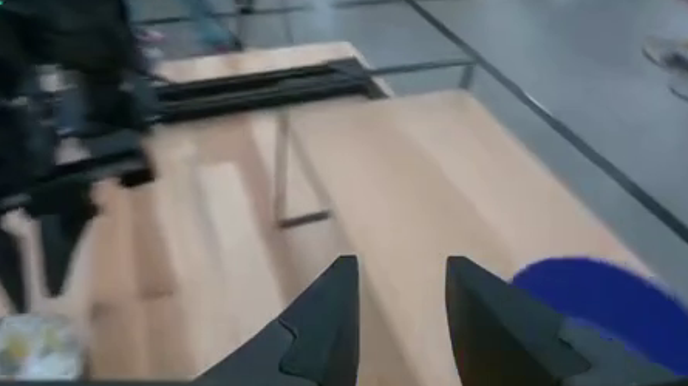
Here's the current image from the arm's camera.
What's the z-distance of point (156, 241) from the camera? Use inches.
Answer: 21.3
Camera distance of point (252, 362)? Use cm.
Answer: 6.3
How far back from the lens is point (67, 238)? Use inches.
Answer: 13.8
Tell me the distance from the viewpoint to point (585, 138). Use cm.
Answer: 227.4
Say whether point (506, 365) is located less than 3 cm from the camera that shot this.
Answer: nope
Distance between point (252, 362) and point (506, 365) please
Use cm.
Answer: 3.7
